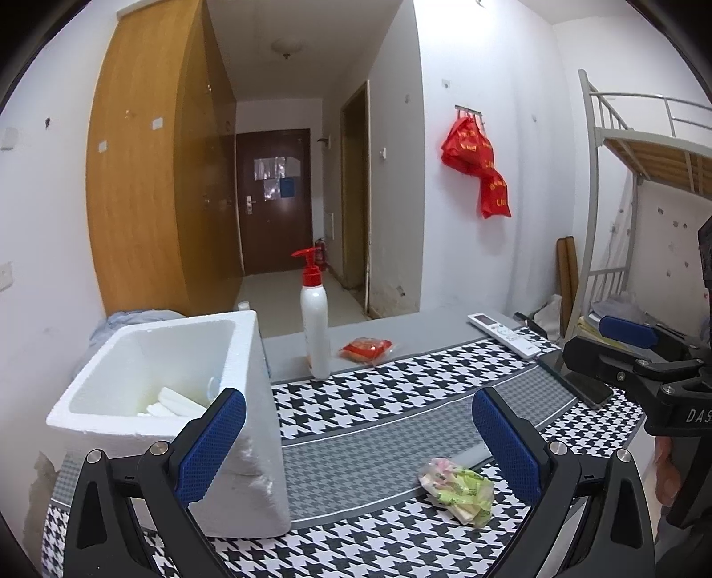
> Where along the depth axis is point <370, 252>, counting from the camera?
~2.18 meters
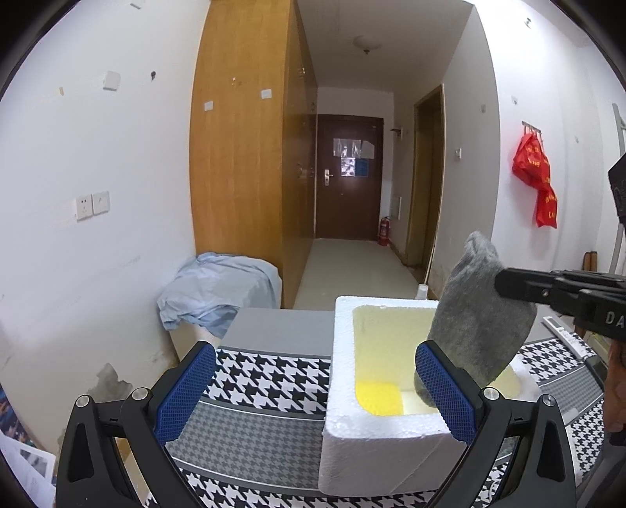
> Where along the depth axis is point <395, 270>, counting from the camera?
~2.76 meters
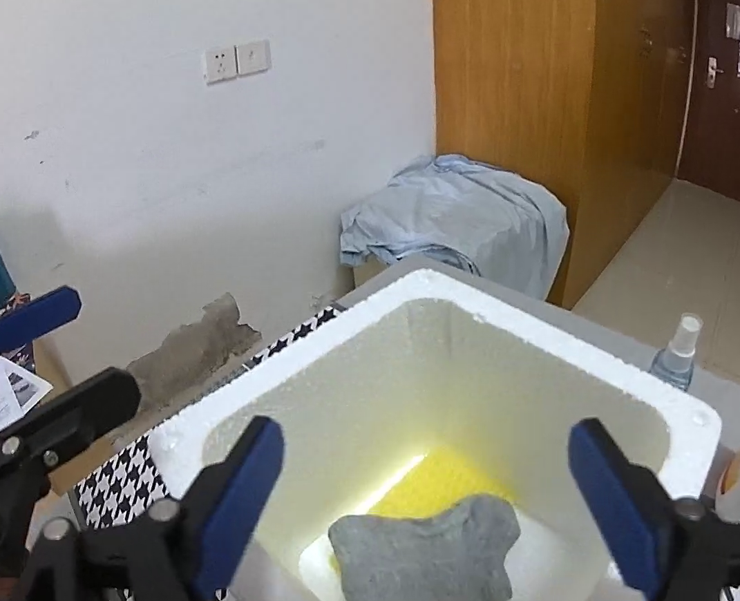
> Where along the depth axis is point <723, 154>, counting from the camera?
~2.36 meters
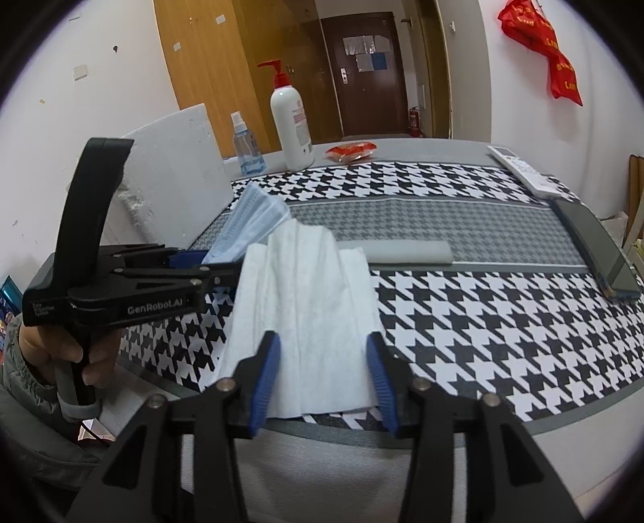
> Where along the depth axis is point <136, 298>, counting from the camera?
~0.10 meters
